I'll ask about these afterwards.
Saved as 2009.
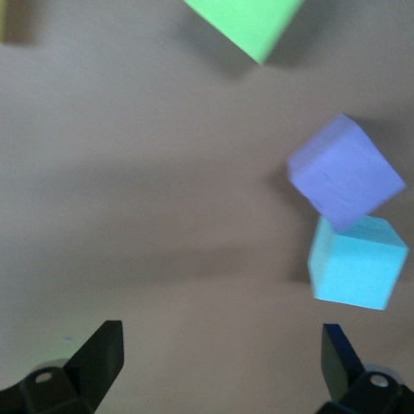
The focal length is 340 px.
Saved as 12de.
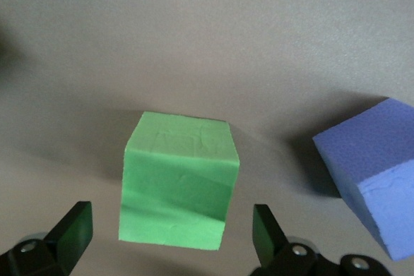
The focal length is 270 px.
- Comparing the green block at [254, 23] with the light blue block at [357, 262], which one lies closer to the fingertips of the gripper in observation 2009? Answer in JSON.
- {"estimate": "light blue block"}
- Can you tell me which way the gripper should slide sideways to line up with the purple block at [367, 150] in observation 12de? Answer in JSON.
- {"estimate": "right"}
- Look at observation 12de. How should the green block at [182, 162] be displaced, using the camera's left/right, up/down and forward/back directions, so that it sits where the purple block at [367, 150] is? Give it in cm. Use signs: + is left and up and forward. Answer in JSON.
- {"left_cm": -10.6, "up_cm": 0.4, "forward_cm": 1.6}
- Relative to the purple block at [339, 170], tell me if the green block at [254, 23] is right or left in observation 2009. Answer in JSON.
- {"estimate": "left"}
